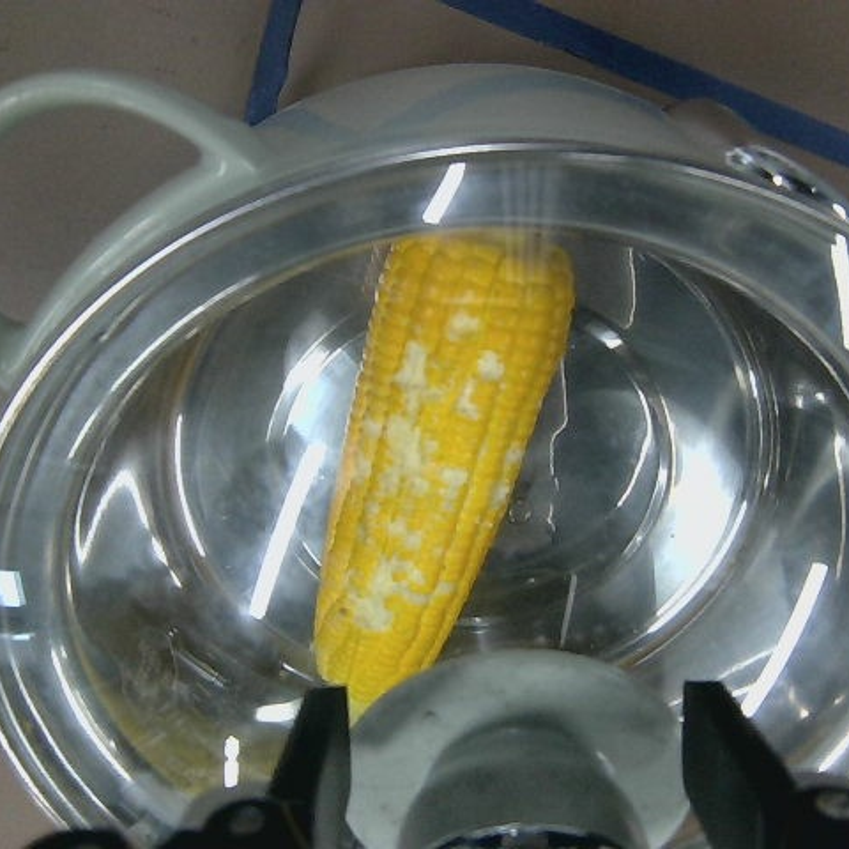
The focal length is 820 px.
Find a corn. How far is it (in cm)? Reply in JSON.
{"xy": [467, 336], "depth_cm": 19.5}
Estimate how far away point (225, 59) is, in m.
0.249
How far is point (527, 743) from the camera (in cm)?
14.2
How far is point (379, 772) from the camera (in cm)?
14.8
